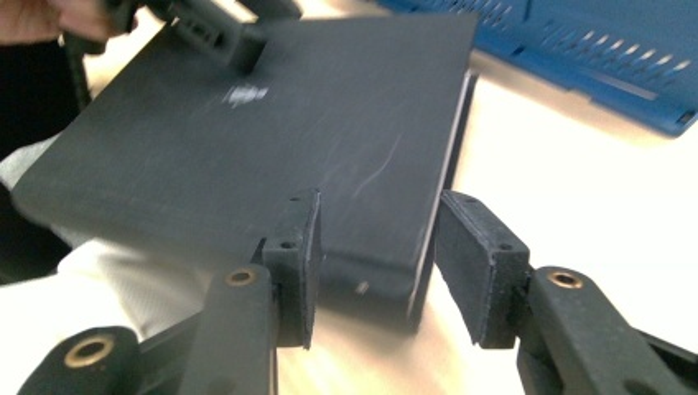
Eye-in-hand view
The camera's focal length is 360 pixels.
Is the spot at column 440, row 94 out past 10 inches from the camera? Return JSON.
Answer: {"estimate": false}
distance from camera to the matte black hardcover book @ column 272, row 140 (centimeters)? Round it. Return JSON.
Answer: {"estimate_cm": 15}
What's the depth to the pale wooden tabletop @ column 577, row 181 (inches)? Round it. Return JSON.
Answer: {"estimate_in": 6}
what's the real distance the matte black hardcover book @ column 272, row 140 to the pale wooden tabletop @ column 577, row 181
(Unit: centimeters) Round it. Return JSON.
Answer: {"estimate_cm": 13}
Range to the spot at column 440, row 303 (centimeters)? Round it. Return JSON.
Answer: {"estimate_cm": 14}
